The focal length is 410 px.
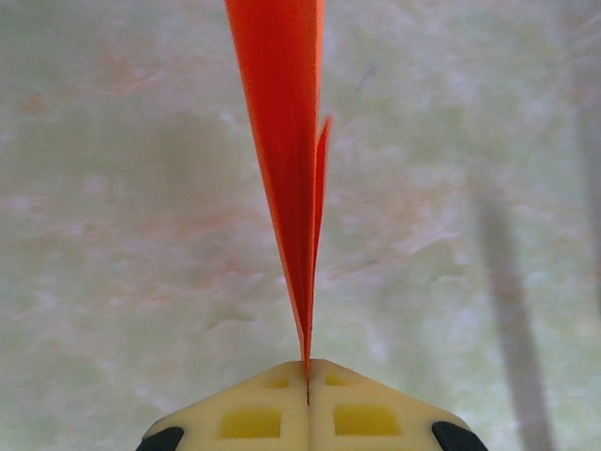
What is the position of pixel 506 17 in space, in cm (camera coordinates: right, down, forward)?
(18.2, -18.5, 35.4)

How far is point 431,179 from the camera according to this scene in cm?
30.0

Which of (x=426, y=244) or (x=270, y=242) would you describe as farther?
(x=426, y=244)

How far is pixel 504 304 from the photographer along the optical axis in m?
0.302

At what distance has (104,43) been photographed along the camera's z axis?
0.241 metres

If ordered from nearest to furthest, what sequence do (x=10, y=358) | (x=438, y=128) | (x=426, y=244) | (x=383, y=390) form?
1. (x=383, y=390)
2. (x=10, y=358)
3. (x=426, y=244)
4. (x=438, y=128)

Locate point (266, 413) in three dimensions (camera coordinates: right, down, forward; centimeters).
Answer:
(-0.6, 3.3, 7.2)

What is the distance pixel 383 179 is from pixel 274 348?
0.137 meters

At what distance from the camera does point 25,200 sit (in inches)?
8.45

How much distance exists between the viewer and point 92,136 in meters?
0.231

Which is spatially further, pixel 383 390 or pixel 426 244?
pixel 426 244

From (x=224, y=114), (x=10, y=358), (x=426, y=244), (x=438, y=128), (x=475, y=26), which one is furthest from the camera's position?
(x=475, y=26)

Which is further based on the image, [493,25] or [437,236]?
[493,25]

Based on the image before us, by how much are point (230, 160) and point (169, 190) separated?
0.138 feet

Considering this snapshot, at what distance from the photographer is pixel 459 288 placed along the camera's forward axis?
29.2 centimetres

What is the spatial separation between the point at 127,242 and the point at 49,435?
0.104 meters

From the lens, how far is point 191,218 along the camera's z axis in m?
0.241

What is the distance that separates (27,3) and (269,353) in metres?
0.249

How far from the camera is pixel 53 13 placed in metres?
0.234

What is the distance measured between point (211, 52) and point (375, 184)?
0.141 meters

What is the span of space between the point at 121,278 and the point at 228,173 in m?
0.087

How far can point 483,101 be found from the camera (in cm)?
32.9

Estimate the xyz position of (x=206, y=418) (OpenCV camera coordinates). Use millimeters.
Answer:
(-16, 32, 67)
